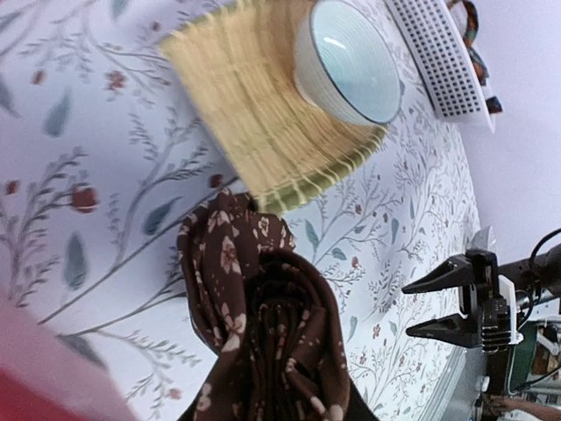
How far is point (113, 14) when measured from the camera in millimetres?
150

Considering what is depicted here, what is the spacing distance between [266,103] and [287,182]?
0.210ft

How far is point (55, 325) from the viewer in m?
0.121

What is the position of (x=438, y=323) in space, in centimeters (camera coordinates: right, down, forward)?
(17.8, 12.9, 28.0)

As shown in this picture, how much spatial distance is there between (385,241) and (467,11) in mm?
592

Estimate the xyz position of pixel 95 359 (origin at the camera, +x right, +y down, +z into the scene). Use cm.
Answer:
(-10.2, 8.6, 13.2)

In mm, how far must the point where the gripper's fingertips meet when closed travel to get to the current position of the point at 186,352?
103

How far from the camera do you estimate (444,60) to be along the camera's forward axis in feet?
1.329

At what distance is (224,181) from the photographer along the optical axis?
0.198 meters

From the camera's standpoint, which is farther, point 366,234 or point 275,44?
point 366,234

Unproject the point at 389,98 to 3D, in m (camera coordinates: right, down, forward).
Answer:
(0.097, -0.094, 0.237)

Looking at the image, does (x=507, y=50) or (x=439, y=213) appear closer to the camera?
(x=439, y=213)

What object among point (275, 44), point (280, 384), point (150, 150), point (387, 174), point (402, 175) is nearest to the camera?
point (280, 384)

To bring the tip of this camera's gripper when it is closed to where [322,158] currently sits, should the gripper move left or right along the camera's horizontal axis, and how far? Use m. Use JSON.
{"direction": "right", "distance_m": 0.034}

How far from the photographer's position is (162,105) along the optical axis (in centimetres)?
17.3

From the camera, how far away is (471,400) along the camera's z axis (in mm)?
653

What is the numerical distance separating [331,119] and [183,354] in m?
0.224

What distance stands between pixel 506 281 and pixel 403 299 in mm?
145

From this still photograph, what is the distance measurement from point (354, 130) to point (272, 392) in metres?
0.243

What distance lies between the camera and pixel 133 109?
0.161 m

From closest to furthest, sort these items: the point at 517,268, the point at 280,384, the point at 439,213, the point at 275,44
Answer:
the point at 280,384
the point at 275,44
the point at 517,268
the point at 439,213

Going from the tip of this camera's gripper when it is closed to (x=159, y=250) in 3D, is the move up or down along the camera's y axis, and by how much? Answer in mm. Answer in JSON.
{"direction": "up", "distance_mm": 26}

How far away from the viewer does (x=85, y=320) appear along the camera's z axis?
0.132 metres

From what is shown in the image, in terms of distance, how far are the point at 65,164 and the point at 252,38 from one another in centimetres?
15.6

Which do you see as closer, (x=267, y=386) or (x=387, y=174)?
(x=267, y=386)

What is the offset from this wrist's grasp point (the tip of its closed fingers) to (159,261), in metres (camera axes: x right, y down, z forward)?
(-0.070, -0.019, 0.071)

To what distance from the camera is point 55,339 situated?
0.119 m
